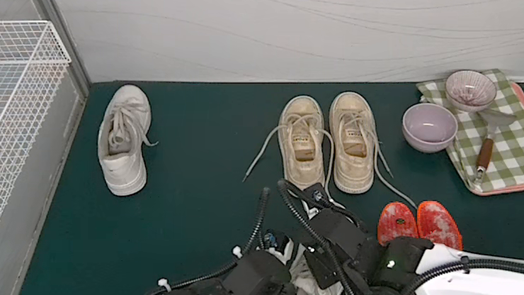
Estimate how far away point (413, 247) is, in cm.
61.9
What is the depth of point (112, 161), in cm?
97.1
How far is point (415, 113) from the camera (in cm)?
110.2
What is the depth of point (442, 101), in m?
1.19
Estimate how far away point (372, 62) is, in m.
1.23
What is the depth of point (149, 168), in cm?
108.9
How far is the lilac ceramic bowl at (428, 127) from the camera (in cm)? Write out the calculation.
Endpoints: (399, 127), (458, 127)
Real size: about 12.5 cm
Size in pixels = 458 - 399 = 59 px
Focal length: about 520 px
Depth = focal length * real size / size in pixels = 520 * 12.5 / 59 = 110.2 cm
